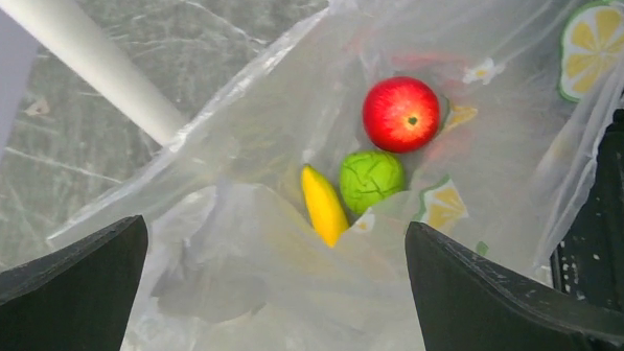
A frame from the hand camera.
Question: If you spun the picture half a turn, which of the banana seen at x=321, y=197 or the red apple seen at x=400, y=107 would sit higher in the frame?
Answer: the banana

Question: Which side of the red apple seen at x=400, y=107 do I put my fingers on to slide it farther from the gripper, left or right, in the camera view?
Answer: left

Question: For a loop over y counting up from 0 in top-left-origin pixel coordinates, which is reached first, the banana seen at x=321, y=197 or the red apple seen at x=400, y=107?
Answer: the red apple

